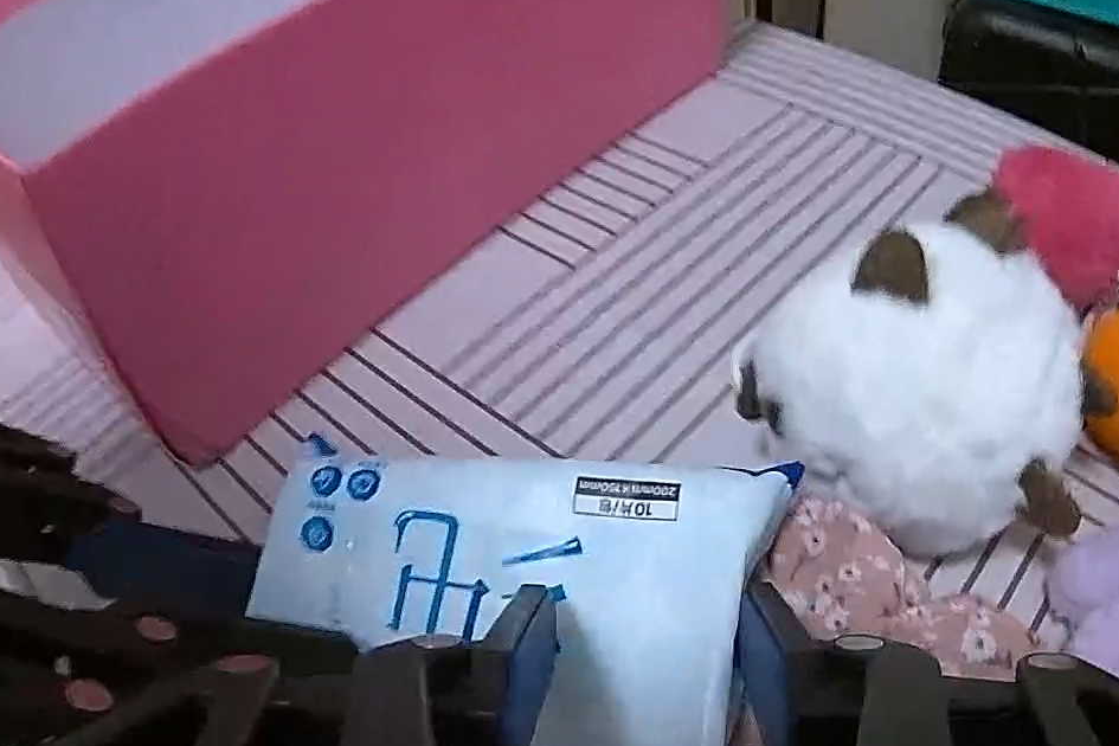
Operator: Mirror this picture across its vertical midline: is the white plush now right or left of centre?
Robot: left
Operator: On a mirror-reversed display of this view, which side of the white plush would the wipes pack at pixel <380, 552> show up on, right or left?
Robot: right
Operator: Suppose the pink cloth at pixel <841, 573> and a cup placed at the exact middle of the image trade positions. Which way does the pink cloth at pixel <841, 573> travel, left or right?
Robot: left
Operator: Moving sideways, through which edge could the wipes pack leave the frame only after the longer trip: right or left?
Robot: right
